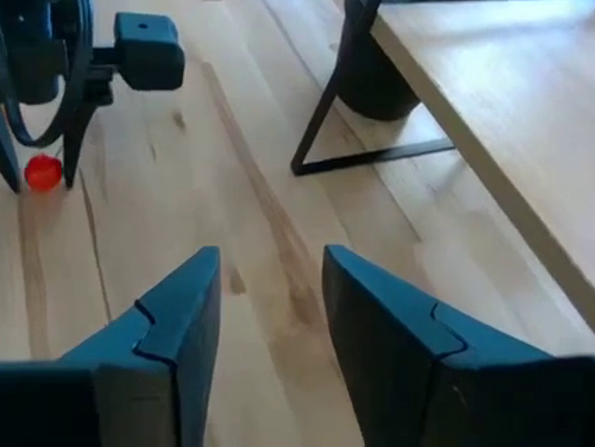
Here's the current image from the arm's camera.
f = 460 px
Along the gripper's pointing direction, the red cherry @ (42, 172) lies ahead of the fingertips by 19 cm.
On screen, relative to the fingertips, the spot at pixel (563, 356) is lower.
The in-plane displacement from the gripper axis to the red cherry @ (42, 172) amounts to 14 cm left and 4 cm down.
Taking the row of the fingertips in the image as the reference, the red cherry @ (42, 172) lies above it.
